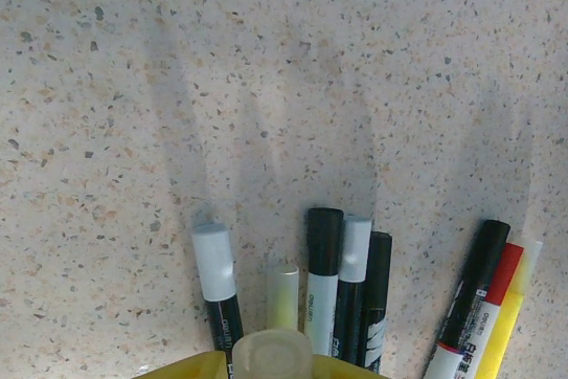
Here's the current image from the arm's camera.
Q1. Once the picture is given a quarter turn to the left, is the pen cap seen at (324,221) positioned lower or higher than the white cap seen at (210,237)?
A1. higher

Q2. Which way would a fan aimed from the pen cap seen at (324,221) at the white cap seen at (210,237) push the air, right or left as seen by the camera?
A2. left

